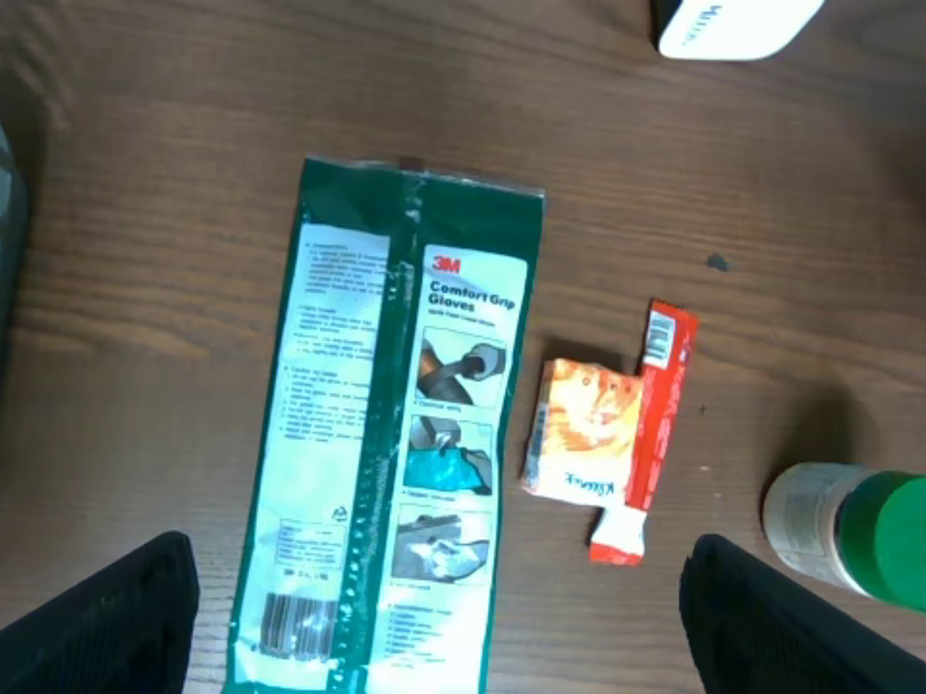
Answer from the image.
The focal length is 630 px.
Estimate how far the green glove pack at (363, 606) sits to the left or right of the gripper tips.
[a] left 3.6cm
[b] right 3.6cm
a
How far is the jar laterally from where the fingertips are?
[a] left 21.4cm
[b] right 21.4cm
b
find the forward offset of the green glove pack from the fingertips along the gripper's axis
[a] 15.9cm
[b] 8.9cm
a
